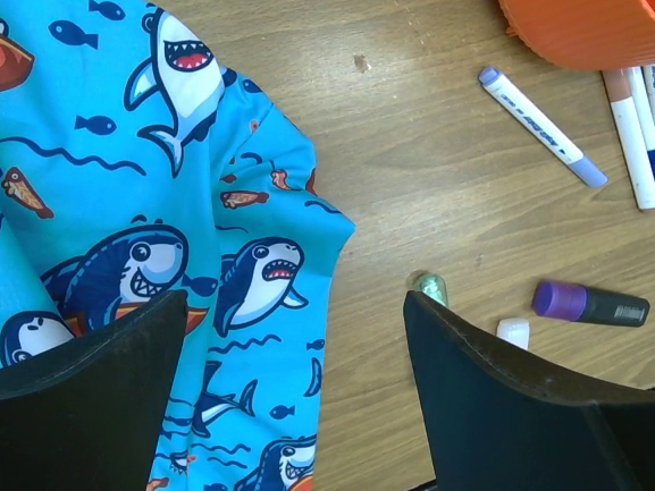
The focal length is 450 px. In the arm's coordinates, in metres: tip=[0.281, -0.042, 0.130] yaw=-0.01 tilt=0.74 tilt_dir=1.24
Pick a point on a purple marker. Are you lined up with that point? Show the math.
Purple marker: pixel (493, 79)
Spot straight below the gripper: (250, 248)
Error right in the image ≈ 0.150 m
Error up in the image ≈ 0.097 m
Image right, in the arm's axes = (cos(yaw), sin(yaw)) = (cos(-0.01), sin(-0.01)) = (1.000, -0.010)
Image up, in the arm's axes = (-sin(yaw), cos(yaw)) = (0.010, 1.000)
Move = error right * image right + error up * image up = 0.150 * (1.000, -0.010) + 0.097 * (0.010, 1.000) = (0.151, 0.096) m
New position = tip + move = (0.281, -0.042) + (0.151, 0.096) = (0.432, 0.054) m
Length of the move = sqrt(0.151^2 + 0.096^2) = 0.179 m
Lined up (within 0.02 m)? 0.179 >= 0.02, so no
